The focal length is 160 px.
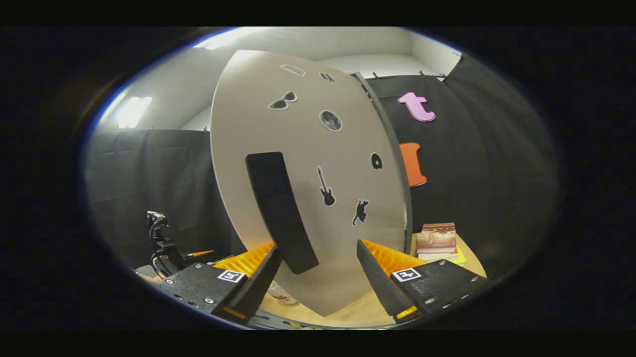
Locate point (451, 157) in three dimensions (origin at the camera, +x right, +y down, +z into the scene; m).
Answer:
(0.830, -0.175, 0.722)

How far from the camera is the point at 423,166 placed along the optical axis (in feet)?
2.670

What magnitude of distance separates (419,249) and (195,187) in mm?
1514

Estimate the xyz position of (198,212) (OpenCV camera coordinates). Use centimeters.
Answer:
(-95.5, 27.4, 96.8)

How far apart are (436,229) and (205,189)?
1.520 meters

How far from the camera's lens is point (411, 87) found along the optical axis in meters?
0.754

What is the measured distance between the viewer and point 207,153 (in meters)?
1.046

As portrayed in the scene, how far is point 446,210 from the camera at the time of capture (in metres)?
0.764

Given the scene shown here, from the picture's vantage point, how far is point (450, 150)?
717 millimetres

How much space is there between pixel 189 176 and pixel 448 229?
5.672ft

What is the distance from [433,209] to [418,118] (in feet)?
2.184

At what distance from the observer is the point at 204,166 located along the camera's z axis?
1031 mm

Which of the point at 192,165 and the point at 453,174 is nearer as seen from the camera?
the point at 453,174

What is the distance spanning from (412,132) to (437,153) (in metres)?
0.220

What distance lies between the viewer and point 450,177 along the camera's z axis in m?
0.739

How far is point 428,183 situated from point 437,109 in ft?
1.857

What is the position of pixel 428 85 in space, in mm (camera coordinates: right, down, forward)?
(773, -782, 697)

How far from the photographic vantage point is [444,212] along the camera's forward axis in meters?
0.772

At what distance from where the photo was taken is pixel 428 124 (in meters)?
0.757
